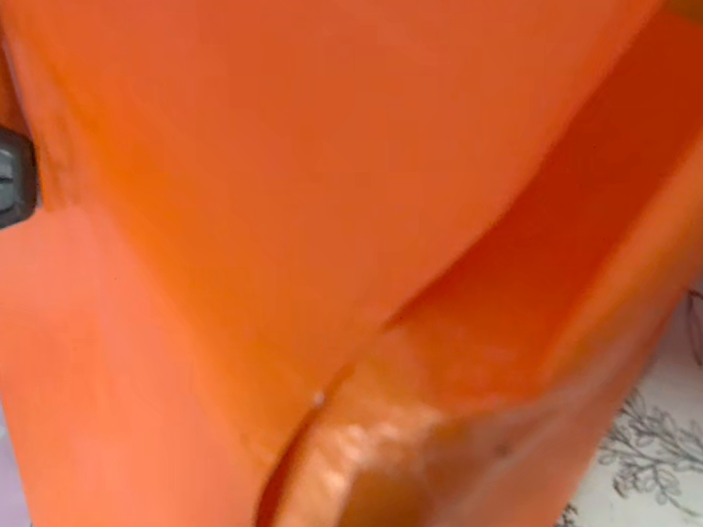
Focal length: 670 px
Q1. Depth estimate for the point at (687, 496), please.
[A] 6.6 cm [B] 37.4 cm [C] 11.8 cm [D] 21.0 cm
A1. [C] 11.8 cm

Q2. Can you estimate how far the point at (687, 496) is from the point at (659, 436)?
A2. 1.0 cm

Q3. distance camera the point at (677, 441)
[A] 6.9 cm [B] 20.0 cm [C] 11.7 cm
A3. [C] 11.7 cm

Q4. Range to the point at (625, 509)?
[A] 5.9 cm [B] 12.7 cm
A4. [B] 12.7 cm

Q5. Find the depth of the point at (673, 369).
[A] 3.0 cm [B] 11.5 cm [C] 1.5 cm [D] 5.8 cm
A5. [B] 11.5 cm

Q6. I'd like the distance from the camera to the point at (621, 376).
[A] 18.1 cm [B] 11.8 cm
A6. [B] 11.8 cm

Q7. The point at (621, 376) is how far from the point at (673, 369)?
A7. 0.8 cm

